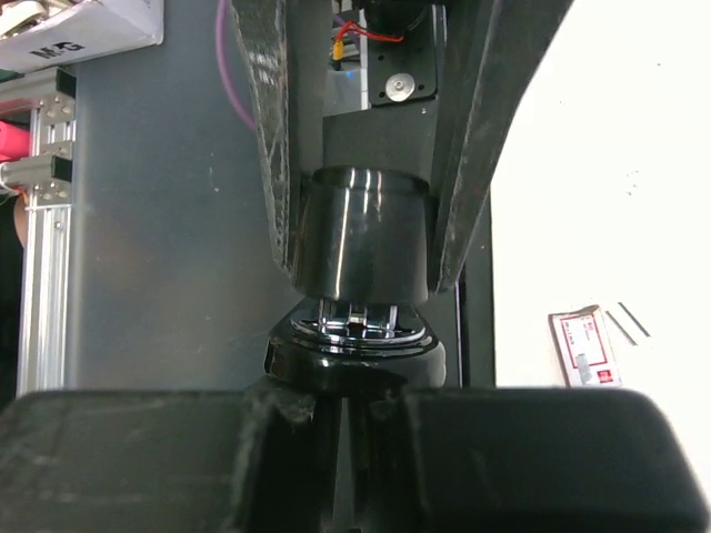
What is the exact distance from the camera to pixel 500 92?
7.3 cm

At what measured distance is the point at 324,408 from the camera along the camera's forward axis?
0.270ft

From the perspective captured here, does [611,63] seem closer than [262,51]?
No

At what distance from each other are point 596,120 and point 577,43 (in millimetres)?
75

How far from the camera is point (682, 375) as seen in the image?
0.346 metres

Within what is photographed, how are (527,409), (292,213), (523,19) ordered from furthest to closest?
1. (292,213)
2. (523,19)
3. (527,409)

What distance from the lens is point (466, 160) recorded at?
78 millimetres

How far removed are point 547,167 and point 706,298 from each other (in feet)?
0.539

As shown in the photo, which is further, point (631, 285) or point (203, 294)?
point (203, 294)

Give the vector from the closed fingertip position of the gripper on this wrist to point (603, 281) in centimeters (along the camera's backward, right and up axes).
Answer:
(-22.2, 21.7, 0.5)

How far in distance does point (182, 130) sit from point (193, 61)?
0.289 ft

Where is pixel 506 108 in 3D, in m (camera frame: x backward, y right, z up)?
(-0.074, 0.026, 0.027)

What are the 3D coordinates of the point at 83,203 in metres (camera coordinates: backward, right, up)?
(-0.579, -0.360, 0.082)

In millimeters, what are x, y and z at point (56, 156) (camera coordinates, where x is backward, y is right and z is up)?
(-571, -393, 144)

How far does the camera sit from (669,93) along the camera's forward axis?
1.205 feet

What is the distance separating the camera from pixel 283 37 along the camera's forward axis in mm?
73

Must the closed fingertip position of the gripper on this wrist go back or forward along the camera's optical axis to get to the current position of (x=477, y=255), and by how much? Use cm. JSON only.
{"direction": "forward", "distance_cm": 26.2}

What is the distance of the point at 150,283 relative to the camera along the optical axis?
53.1cm

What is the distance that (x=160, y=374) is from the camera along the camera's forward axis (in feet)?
1.692

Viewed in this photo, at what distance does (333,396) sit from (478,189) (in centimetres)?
4.8

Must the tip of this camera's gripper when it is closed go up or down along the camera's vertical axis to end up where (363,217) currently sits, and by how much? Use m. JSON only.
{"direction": "up", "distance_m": 0.027}

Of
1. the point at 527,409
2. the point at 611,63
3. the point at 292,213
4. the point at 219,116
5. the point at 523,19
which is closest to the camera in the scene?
the point at 527,409

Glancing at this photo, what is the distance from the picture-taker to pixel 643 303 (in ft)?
1.180

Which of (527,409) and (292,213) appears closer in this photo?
(527,409)

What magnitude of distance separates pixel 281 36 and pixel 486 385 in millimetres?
382

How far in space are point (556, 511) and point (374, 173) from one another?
6.3 centimetres

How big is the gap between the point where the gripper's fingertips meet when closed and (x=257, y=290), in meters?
0.348
